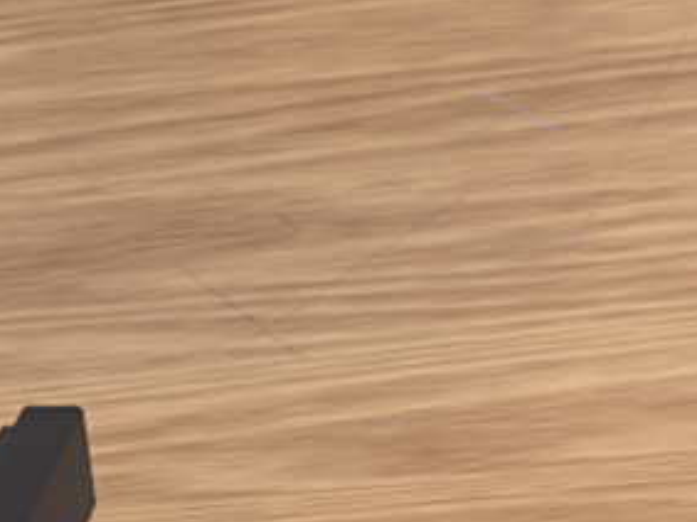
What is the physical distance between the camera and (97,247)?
230 millimetres

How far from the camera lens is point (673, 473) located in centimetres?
25.0

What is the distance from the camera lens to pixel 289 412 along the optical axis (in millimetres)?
246

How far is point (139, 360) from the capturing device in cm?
24.2

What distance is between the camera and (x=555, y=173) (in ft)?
0.72

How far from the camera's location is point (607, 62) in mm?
208
